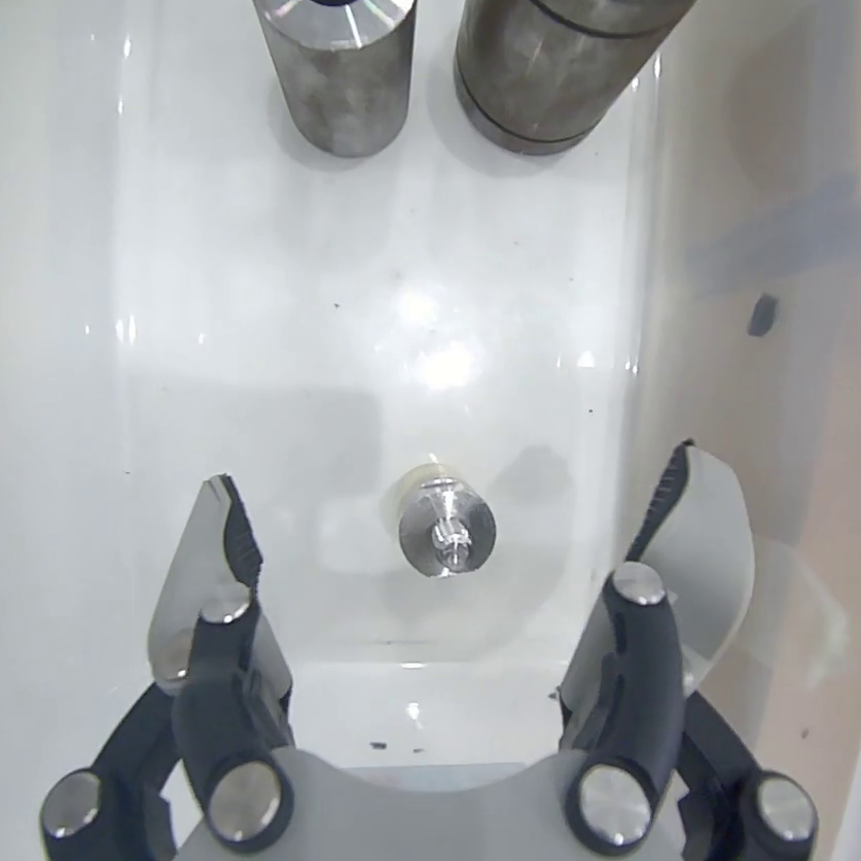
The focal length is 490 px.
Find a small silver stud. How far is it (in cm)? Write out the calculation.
Position in the image: (438, 536)
Opposite edges: (398, 522), (494, 518)
Size in the image = √((494 − 398)² + (522 − 518)²) = 96 px
Physical size ≈ 2.5 cm
Distance from the camera = focal length × physical size ÷ size in the image = 490 × 2.5 ÷ 96 = 12.8 cm
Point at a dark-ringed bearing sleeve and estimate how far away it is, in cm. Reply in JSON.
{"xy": [575, 46], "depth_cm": 10.5}
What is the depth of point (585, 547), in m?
0.181
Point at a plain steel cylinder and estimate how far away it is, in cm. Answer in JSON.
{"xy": [341, 41], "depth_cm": 10.3}
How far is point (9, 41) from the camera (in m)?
0.132
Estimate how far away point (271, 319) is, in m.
0.158
